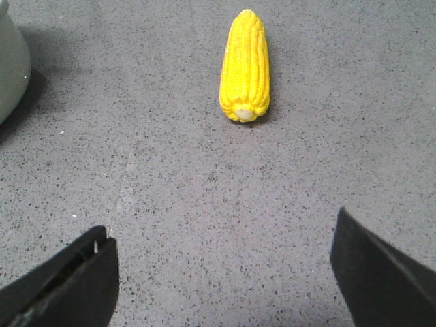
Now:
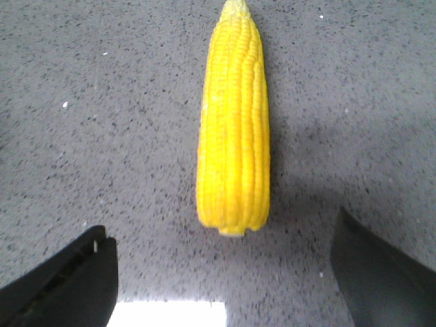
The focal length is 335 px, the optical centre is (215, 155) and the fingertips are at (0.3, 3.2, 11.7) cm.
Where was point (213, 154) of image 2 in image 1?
[232, 66]
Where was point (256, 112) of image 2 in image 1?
[260, 48]
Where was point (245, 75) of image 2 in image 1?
[253, 32]
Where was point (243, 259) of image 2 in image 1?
[251, 143]
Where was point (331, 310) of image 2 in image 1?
[316, 171]
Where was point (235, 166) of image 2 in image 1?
[246, 68]
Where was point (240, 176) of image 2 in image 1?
[249, 72]
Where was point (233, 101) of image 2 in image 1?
[245, 41]
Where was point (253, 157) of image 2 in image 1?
[258, 66]
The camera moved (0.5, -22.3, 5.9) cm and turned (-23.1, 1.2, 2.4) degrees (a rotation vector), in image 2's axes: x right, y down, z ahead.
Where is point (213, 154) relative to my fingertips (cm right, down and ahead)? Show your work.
Match in image 1: (232, 66)
Lens distortion: small
Corrected for the turn = (232, 66) rotated by (23.1, -1.2, -2.4) degrees = (220, -107)
Shift in y = -107 - 154 = -261 px
Pixels from centre = -107 - 155 = -262 px
Depth = (focal length * move down - pixels from centre * move ahead) / shift = (335 * (-22.3) - (-262) * 5.9) / (-261) = (-7470.5 - (-1545.8)) / (-261) = -5924.7 / (-261) = 22.7 cm
Right of the camera = (x - centre x) * depth / focal length = (213 - 215) * 22.7 / 335 = -0.1 cm
Down from the camera = (y - centre y) * depth / focal length = (154 - 155) * 22.7 / 335 = -0.1 cm
Offset = (right, down, depth) - fingertips = (-0.1, -0.1, 22.7) - (0.3, 3.2, 11.7) = (-0.4, -3.3, 11.0) cm
Is that point where the fingertips would close? no
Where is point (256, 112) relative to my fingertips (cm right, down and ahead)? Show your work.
Match in image 1: (260, 48)
Lens distortion: small
Corrected for the turn = (260, 48) rotated by (23.1, -1.2, -2.4) degrees = (254, -136)
Shift in y = -136 - 112 = -248 px
Pixels from centre = -136 - 155 = -291 px
Depth = (focal length * move down - pixels from centre * move ahead) / shift = (335 * (-22.3) - (-291) * 5.9) / (-248) = (-7470.5 - (-1716.9)) / (-248) = -5753.6 / (-248) = 23.2 cm
Right of the camera = (x - centre x) * depth / focal length = (256 - 215) * 23.2 / 335 = 2.8 cm
Down from the camera = (y - centre y) * depth / focal length = (112 - 155) * 23.2 / 335 = -3.0 cm
Offset = (right, down, depth) - fingertips = (2.8, -3.0, 23.2) - (0.3, 3.2, 11.7) = (2.5, -6.2, 11.5) cm
Is that point where the fingertips would close? no
